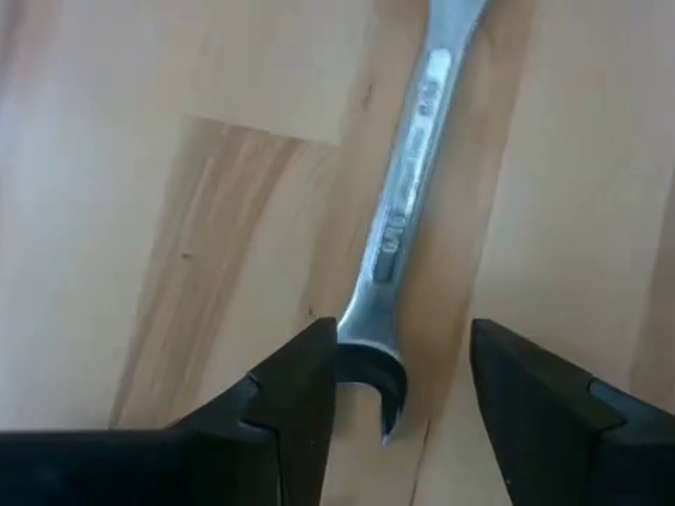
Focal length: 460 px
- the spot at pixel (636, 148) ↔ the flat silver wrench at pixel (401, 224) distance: 63 mm
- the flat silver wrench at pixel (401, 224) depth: 116 mm
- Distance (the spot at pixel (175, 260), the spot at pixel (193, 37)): 61 mm
